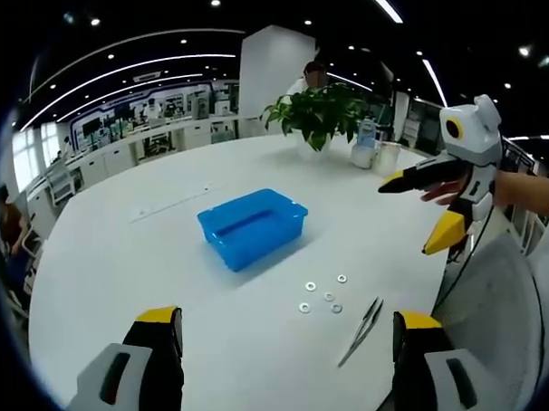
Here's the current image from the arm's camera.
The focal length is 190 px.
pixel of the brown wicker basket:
no brown wicker basket in this image
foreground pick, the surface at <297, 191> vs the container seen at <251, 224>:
container seen at <251, 224>
